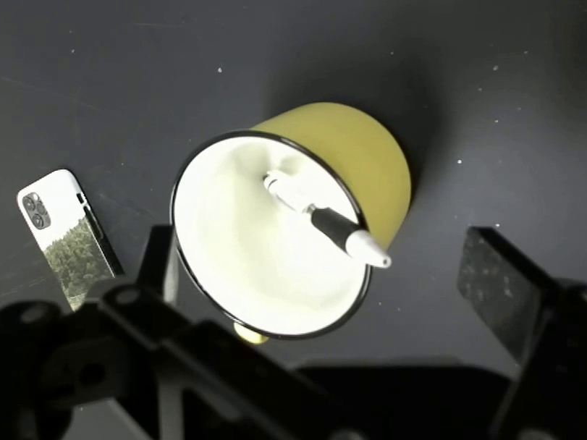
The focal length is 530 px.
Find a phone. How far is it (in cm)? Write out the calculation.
Pixel: (54, 205)
Opposite edges: (40, 179), (94, 282)
Size in pixels = sqrt((94 - 40)**2 + (282 - 179)**2) = 116 px
True size ~ 9.5 cm
Distance = focal length * true size / size in pixels = 530 * 9.5 / 116 = 43.4 cm
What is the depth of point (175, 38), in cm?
32.5
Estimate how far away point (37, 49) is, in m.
0.39
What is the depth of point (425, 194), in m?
0.28
